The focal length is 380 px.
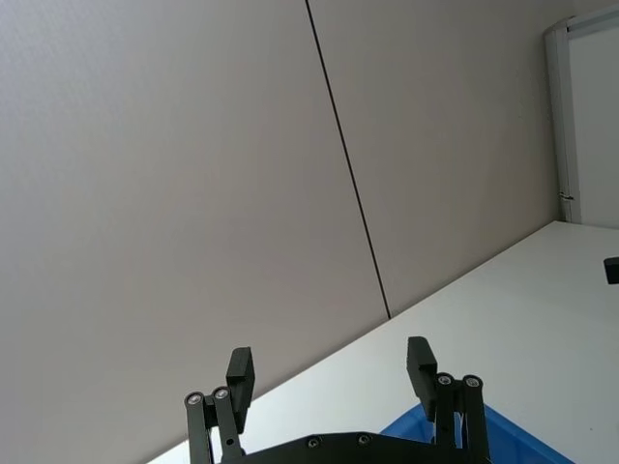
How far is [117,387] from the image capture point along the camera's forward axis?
0.442 m

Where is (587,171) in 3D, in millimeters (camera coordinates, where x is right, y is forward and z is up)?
(498, 679, 98)

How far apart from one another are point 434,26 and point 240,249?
43.5 centimetres

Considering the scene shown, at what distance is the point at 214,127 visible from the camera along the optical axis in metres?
0.450

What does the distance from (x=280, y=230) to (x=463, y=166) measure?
0.338 m

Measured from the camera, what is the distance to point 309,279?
0.538m

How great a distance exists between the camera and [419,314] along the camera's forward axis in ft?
1.945

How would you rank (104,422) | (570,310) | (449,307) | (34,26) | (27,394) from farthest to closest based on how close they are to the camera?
(449,307) > (570,310) > (104,422) > (27,394) > (34,26)

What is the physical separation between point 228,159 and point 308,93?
13.8 centimetres

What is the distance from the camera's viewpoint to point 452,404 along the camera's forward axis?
0.144m

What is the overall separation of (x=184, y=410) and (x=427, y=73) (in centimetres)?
58.1

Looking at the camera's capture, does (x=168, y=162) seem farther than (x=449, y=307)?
No

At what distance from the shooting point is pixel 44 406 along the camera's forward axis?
41.1cm

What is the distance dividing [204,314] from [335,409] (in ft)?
0.650

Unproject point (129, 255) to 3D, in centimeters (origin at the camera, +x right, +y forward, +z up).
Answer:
(-20.5, 42.8, -3.3)

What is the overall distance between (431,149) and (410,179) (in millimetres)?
61

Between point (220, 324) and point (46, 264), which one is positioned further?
point (220, 324)

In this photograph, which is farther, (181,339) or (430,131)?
(430,131)

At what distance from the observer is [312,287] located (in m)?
0.542

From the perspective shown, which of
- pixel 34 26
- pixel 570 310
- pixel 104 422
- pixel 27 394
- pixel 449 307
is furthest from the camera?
pixel 449 307

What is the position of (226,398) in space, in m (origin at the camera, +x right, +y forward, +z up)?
(-0.033, 0.147, -0.067)

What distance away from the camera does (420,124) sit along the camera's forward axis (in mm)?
581

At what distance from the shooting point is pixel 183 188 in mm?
444
